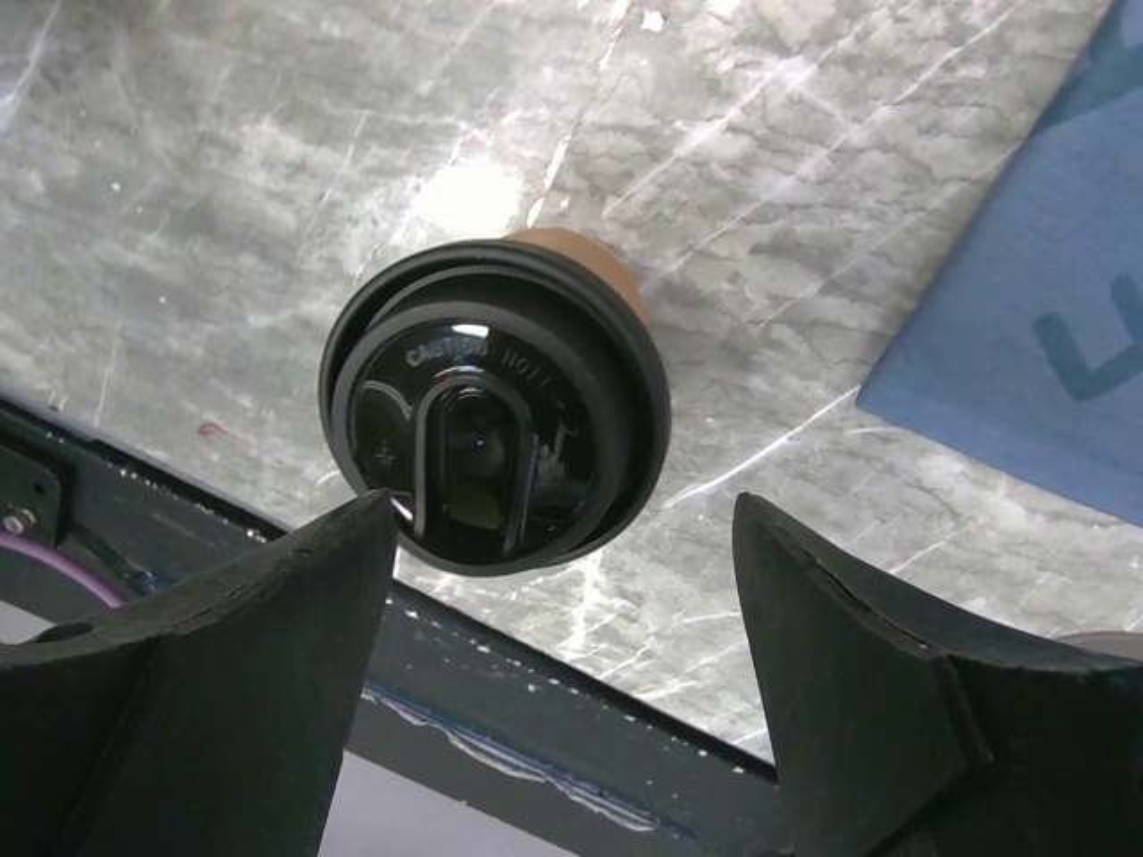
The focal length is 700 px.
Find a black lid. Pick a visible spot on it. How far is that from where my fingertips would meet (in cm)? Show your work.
Where the fingertips would meet: at (559, 512), depth ~ 14.9 cm
Black lid: at (493, 382), depth ~ 15.7 cm
Ahead = object depth - fingertip depth = 15.7 - 14.9 = 0.8 cm
Right of the fingertips ~ -1.5 cm
Down from the fingertips ~ -2.8 cm
Total distance = sqrt(ahead**2 + right**2 + down**2) = sqrt(0.8**2 + (-1.5)**2 + (-2.8)**2) = 3.3 cm
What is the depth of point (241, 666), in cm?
8.5
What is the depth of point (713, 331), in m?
0.253
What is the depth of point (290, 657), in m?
0.098
